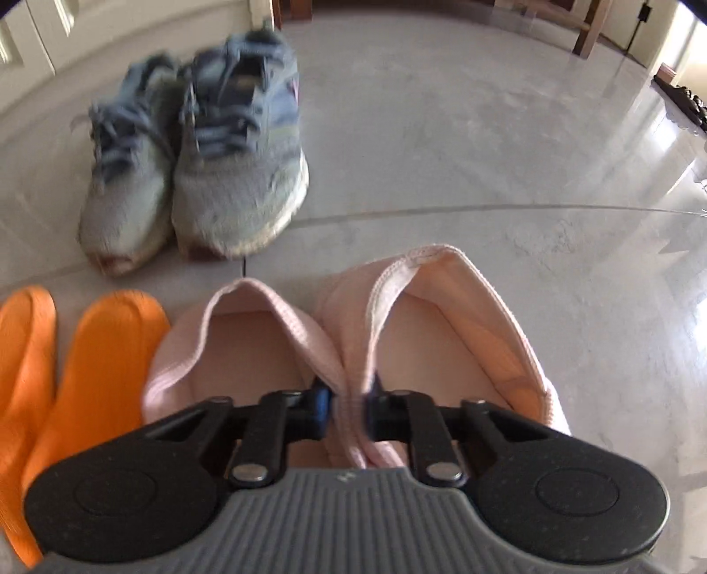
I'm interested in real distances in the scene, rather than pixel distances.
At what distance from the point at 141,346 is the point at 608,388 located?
12.54 inches

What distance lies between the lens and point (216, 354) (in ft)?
0.623

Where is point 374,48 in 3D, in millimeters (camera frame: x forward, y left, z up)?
(365, -30, 355)

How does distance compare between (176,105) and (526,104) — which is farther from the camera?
(526,104)

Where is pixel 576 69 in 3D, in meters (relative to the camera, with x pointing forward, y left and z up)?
(0.418, -0.444, 0.458)

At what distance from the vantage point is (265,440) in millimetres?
66

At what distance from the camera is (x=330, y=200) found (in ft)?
0.785

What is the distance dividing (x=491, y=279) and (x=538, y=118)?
262 millimetres

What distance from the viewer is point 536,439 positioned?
0.211 ft

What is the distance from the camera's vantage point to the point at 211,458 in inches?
2.46

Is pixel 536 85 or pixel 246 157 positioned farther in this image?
pixel 536 85

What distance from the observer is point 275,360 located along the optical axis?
19.0 cm

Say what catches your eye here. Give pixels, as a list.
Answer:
- pink slip-ons [397, 317]

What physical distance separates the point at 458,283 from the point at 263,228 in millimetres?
124

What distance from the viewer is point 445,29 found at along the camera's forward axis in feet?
1.397

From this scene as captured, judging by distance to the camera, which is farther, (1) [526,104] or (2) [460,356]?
(1) [526,104]

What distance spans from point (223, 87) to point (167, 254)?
13.0 centimetres

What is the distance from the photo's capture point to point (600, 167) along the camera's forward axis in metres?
0.281
